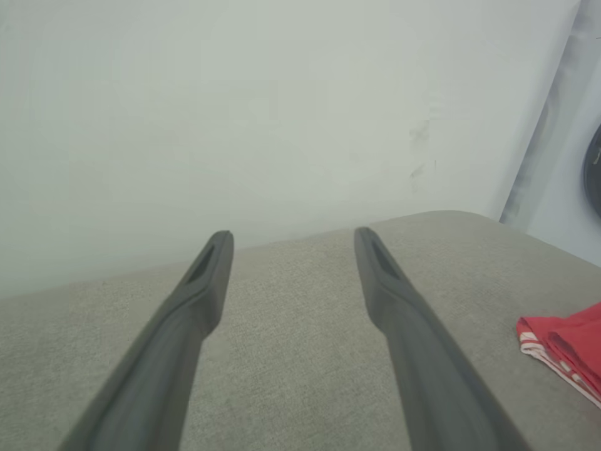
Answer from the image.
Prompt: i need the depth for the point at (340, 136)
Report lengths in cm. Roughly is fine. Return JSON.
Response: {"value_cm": 61}

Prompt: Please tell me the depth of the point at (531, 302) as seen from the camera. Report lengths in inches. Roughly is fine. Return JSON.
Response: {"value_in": 13}

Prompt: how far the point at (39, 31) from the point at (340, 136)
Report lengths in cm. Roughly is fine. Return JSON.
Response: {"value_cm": 47}

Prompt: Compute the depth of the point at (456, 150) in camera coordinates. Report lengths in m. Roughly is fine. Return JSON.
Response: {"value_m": 0.79}

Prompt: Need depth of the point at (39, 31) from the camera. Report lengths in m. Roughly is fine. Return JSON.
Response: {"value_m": 0.34}

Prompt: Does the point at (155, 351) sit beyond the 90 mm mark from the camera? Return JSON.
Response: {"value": false}

